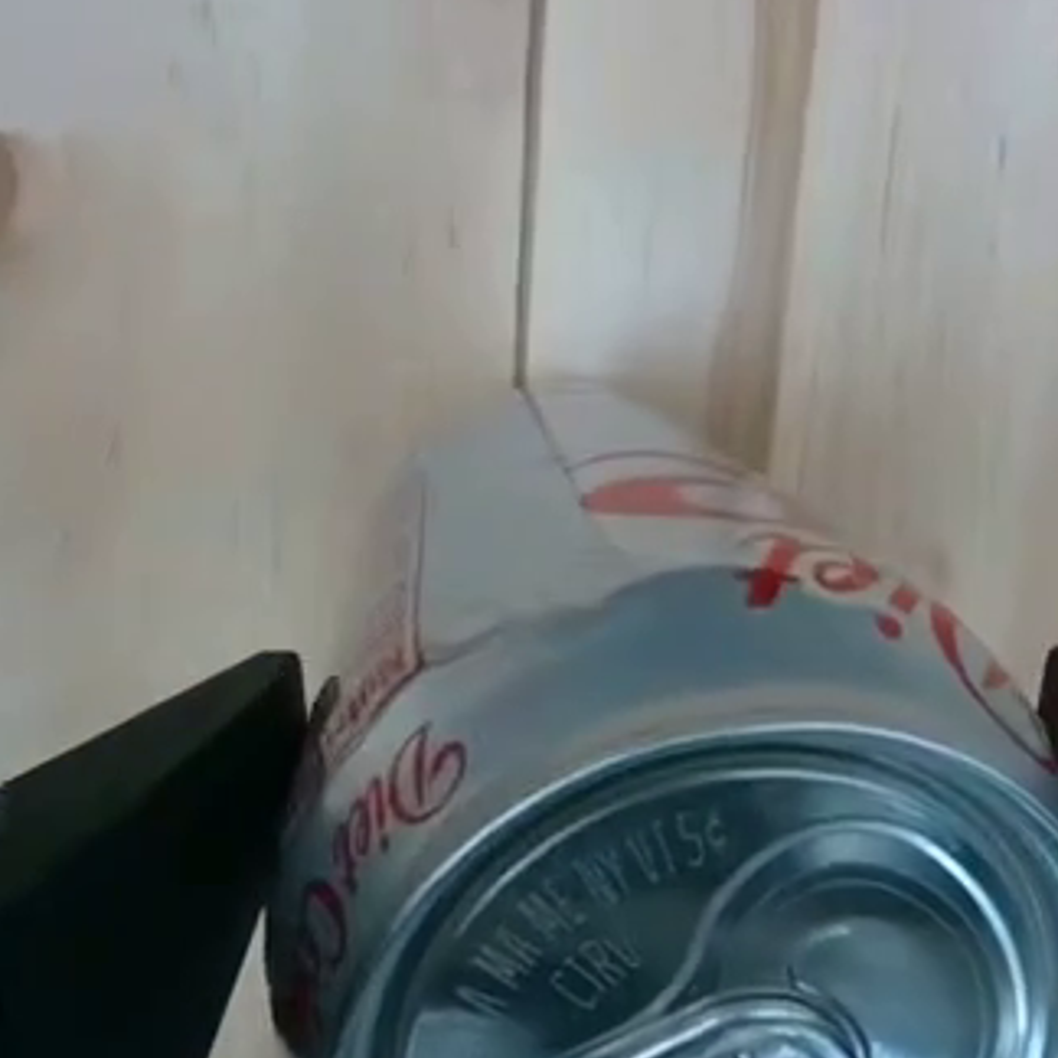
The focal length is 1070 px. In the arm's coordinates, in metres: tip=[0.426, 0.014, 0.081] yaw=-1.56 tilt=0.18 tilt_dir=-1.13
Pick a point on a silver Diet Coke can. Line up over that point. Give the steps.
Silver Diet Coke can: pixel (697, 798)
Where the gripper would land: (696, 707)
Error right in the image ≈ -0.009 m
Error up in the image ≈ 0.008 m, after correcting for the viewing angle (in raw pixels, the point is below the landing spot)
Image right, in the arm's axes = (cos(yaw), sin(yaw)) = (cos(-1.56), sin(-1.56)) = (0.011, -1.000)
Image up, in the arm's axes = (-sin(yaw), cos(yaw)) = (1.000, 0.011)
Move = error right * image right + error up * image up = -0.009 * (0.011, -1.000) + 0.008 * (1.000, 0.011) = (0.008, 0.009) m
New position = tip + move = (0.426, 0.014) + (0.008, 0.009) = (0.434, 0.023) m
Length of the move = sqrt(0.008^2 + 0.009^2) = 0.012 m
Lined up before the move (within 0.02 m)? 0.012 < 0.02, so yes
